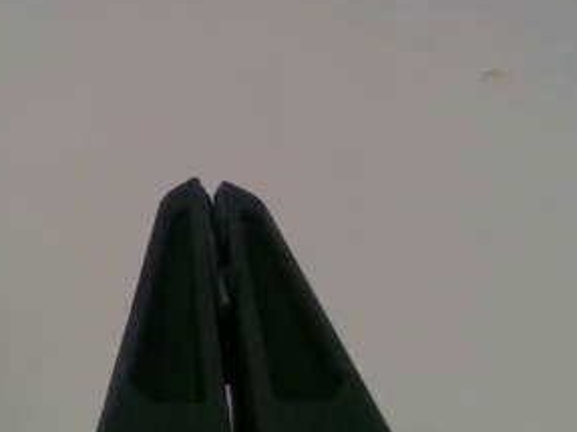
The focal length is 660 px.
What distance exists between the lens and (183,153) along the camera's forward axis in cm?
39.5

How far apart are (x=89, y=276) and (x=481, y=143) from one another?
0.841ft

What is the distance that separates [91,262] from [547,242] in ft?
0.80

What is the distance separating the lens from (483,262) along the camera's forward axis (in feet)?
1.20

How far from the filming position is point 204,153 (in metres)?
0.40

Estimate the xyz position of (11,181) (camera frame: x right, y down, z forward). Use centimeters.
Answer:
(-15.9, -2.0, 35.6)

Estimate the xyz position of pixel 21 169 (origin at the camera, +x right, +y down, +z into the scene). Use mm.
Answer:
(-156, -27, 364)

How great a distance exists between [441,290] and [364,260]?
4.0 cm

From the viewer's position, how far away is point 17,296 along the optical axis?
303mm

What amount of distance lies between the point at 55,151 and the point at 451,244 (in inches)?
9.13

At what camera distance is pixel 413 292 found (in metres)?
0.34

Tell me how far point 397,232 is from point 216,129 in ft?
0.42

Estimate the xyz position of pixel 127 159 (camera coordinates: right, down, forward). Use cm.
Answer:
(-9.7, -3.4, 38.3)

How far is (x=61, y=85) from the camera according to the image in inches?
16.70

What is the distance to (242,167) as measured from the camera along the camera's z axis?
39.3 cm

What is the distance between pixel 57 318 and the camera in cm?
29.8

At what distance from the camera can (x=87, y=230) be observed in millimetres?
340
